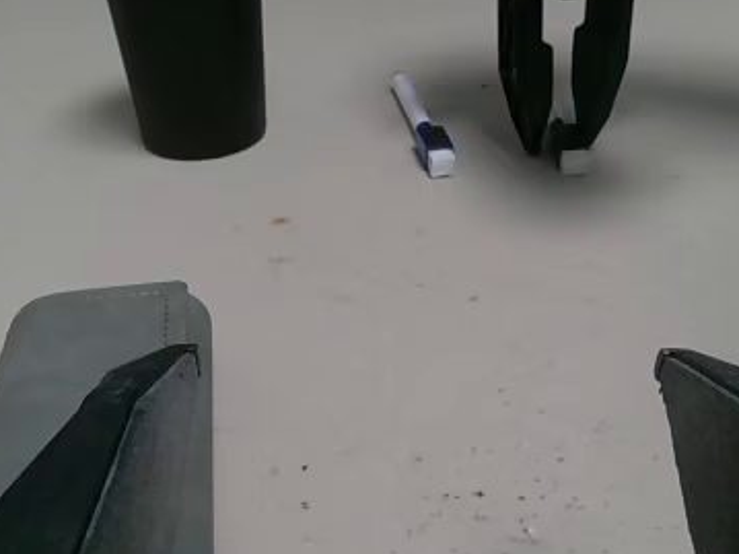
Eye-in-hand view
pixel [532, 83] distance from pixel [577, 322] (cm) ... 13.0
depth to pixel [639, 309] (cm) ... 26.8
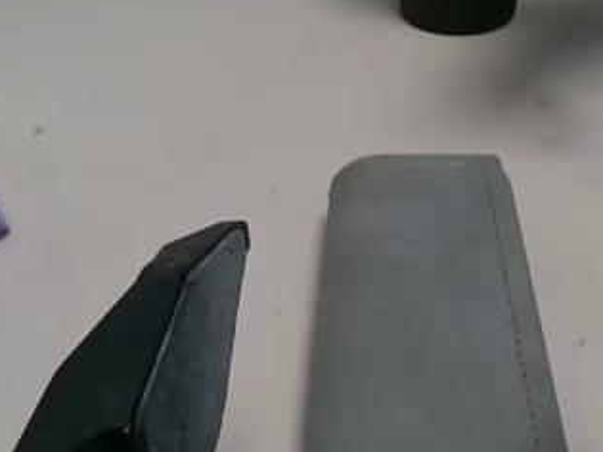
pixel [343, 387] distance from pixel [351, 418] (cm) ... 0.9
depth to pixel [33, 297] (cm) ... 24.7
